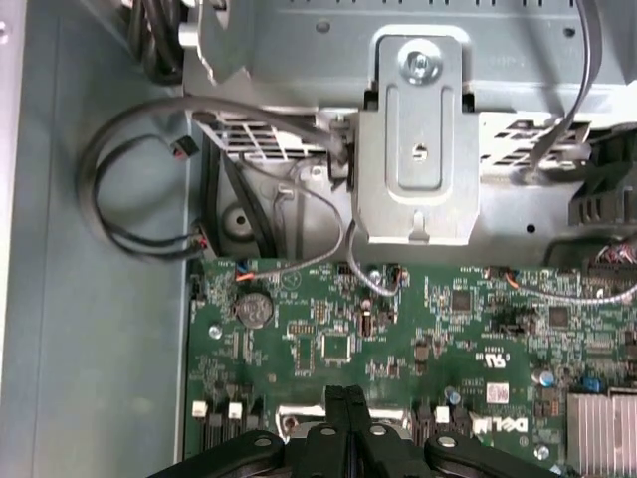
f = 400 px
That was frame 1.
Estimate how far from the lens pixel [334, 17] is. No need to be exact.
around 16 cm
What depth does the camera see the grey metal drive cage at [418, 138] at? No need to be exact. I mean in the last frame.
around 16 cm
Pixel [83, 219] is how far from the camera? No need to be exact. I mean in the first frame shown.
around 14 cm
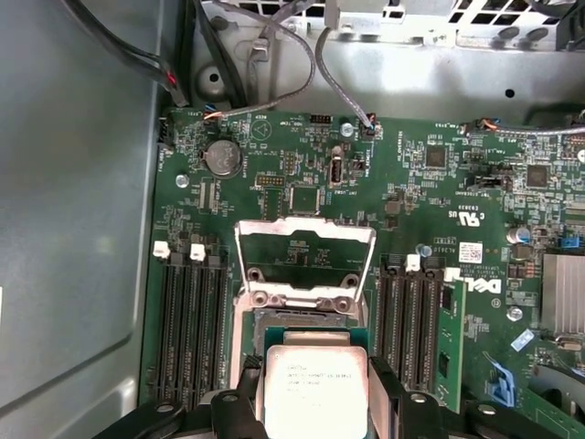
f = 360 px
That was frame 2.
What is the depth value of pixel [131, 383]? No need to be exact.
around 21 cm
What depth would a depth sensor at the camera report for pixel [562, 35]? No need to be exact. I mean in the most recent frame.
around 16 cm
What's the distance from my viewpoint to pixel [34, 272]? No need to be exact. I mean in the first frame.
around 11 cm
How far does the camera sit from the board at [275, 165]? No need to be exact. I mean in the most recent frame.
around 21 cm
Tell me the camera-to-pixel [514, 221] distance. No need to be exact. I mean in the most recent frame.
around 21 cm
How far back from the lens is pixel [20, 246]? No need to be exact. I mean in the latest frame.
around 12 cm
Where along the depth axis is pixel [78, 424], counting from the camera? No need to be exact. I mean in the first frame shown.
around 14 cm
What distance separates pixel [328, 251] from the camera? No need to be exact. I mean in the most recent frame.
around 21 cm
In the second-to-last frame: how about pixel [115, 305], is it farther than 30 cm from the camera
no
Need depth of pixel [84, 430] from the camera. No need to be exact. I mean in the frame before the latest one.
around 14 cm
